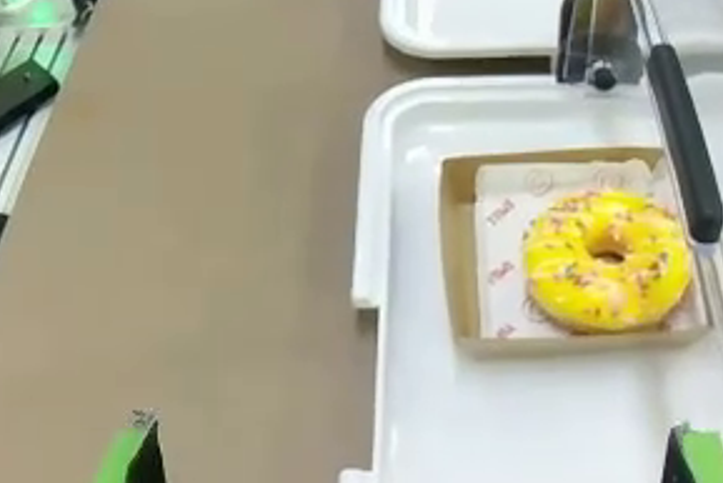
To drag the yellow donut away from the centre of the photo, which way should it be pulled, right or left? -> right
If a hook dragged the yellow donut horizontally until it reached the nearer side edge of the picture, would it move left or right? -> right
